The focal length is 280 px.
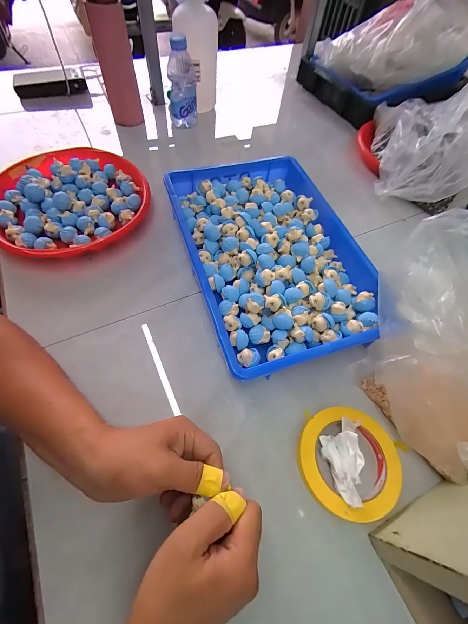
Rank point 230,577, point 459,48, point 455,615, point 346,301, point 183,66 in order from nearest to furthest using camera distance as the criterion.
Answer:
point 230,577 < point 455,615 < point 346,301 < point 183,66 < point 459,48

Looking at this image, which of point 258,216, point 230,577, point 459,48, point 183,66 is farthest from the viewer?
point 459,48

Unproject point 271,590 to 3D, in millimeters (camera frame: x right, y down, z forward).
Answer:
(37, 269, 274)

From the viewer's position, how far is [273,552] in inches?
11.38

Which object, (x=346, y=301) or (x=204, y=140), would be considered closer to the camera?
(x=346, y=301)

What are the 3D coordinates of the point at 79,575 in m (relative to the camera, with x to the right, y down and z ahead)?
(-0.149, 0.253, 0.270)

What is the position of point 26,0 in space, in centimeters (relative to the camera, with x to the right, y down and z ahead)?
(-132.2, -198.2, 171.3)

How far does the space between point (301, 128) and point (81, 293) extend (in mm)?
621

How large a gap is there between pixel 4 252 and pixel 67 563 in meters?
0.397

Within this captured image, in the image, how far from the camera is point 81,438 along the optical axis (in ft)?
0.796

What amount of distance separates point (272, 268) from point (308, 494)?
11.07 inches

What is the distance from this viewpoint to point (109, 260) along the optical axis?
0.441m

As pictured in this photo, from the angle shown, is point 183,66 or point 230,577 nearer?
point 230,577

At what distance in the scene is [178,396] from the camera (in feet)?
1.148

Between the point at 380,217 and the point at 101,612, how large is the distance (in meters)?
0.699

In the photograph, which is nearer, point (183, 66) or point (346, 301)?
point (346, 301)

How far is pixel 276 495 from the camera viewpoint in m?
0.315

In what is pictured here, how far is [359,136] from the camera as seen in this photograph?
62.2cm

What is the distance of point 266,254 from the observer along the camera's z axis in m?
0.408

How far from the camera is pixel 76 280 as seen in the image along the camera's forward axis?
1.385 feet

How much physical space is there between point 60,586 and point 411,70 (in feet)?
3.396

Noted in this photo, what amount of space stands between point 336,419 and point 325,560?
0.133m

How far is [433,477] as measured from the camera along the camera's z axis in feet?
1.066
